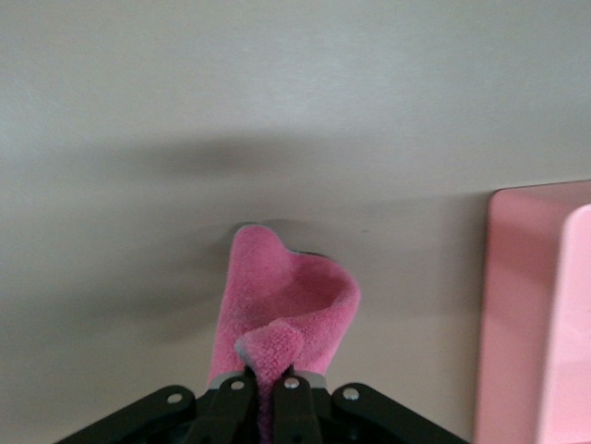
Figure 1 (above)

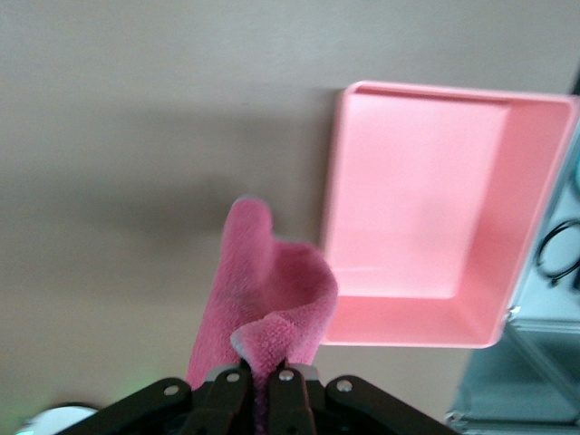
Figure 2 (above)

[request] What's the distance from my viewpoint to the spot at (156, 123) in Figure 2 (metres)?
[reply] About 0.437 m.
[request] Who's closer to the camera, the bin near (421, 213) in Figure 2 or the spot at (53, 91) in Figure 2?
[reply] The spot at (53, 91) in Figure 2 is closest.
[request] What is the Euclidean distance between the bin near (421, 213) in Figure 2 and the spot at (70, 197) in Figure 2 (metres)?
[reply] roughly 0.482 m
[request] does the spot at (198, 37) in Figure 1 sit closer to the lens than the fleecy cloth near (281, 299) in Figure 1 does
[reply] no
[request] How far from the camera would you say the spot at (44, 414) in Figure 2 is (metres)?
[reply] Estimated at 0.586 m.
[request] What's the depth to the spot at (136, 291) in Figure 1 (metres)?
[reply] 0.326 m.
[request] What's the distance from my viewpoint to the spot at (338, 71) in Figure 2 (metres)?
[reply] Around 0.424 m.
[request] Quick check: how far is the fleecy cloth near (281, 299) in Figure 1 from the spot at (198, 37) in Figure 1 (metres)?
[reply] Close to 0.211 m.
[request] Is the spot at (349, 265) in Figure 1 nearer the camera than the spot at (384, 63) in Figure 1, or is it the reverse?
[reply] The spot at (384, 63) in Figure 1 is the nearer one.
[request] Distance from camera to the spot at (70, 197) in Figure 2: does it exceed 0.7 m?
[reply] no
